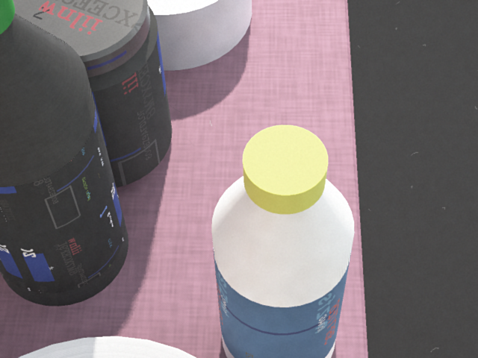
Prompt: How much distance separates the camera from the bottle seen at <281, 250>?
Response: Looks like 32.6 centimetres.

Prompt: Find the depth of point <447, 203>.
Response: Roughly 149.1 centimetres from the viewpoint.

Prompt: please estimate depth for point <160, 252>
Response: Looks like 46.6 centimetres.

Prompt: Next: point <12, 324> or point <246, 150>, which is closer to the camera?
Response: Should be point <246, 150>.

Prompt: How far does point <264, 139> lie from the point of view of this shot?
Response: It's 31.7 centimetres away.

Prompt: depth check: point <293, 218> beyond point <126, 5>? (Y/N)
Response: N

